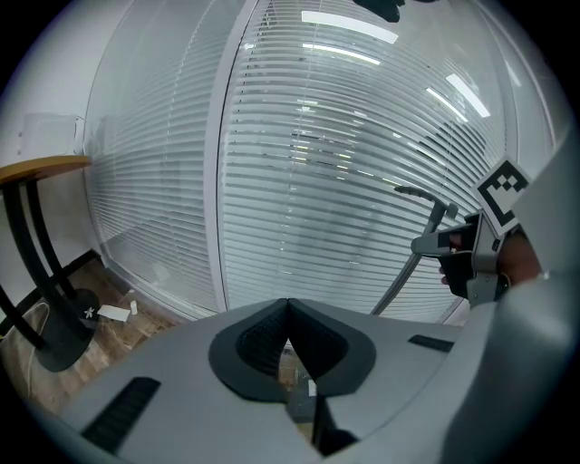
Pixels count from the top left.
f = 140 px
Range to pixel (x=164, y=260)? Roughly 39.2 centimeters.
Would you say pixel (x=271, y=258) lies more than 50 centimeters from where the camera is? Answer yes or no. no
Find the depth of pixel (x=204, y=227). It's 31.7 centimeters away.
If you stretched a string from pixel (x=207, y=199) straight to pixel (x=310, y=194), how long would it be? The distance is about 23.0 centimeters.
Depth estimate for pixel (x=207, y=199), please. About 28.4 centimeters.
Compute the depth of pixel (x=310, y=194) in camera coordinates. It's about 26.9 centimeters away.
